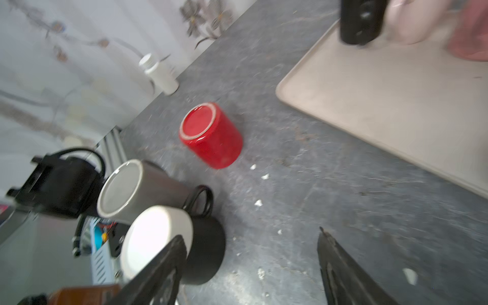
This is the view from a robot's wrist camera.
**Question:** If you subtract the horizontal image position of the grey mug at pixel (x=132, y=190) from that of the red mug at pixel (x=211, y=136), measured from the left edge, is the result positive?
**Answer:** Yes

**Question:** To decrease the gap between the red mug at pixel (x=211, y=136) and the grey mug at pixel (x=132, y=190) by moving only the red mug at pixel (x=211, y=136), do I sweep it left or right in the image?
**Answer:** Left

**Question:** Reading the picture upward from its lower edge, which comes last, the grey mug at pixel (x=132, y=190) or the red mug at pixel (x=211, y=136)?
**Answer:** The red mug

